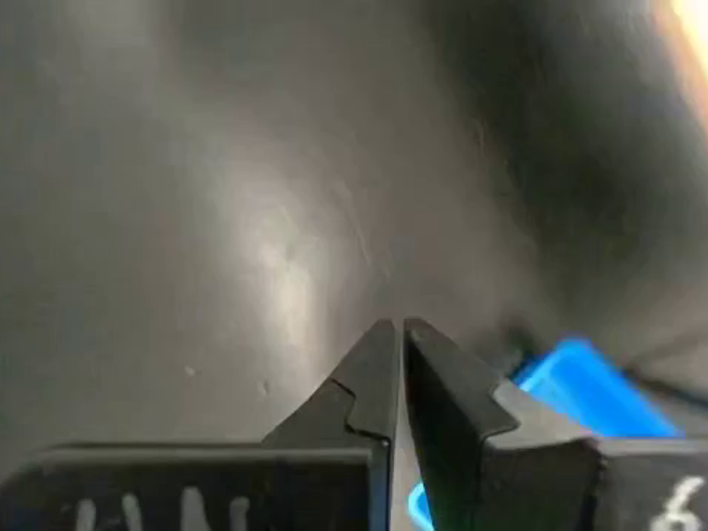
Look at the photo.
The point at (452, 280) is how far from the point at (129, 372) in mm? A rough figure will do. around 201mm
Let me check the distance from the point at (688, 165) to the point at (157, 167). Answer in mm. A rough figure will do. around 317mm
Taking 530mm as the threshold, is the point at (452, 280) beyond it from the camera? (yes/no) no
